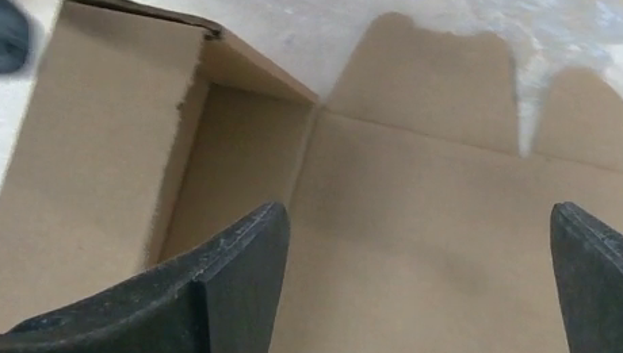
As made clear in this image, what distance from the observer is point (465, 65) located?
242mm

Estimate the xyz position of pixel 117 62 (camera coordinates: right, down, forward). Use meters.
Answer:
(-0.053, -0.032, 0.177)

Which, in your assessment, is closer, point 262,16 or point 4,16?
point 4,16

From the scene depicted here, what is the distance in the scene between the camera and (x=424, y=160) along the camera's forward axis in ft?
0.795

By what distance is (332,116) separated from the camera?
25.6 centimetres

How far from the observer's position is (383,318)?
24.0cm

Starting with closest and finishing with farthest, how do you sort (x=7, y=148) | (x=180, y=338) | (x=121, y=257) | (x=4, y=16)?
1. (x=180, y=338)
2. (x=4, y=16)
3. (x=121, y=257)
4. (x=7, y=148)

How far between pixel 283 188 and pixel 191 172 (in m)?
0.043

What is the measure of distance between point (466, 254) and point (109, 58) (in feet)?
0.480

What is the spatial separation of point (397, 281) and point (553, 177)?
0.251 ft

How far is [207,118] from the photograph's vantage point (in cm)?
27.3

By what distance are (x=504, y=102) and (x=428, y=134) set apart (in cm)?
3.5

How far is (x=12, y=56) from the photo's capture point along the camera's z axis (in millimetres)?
139

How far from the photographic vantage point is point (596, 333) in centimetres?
10.6

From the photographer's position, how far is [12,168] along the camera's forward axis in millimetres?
184

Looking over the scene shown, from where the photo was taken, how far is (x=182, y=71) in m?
0.170

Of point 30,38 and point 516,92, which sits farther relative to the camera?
point 516,92

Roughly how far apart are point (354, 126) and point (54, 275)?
0.412 ft

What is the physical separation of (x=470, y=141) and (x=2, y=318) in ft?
0.552

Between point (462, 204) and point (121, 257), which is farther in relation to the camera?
point (462, 204)

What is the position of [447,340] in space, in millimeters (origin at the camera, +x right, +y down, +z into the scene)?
(54, 66, 232)

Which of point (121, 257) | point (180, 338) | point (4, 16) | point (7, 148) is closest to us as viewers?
point (180, 338)

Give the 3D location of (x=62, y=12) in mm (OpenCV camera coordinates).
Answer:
(-71, -48, 186)
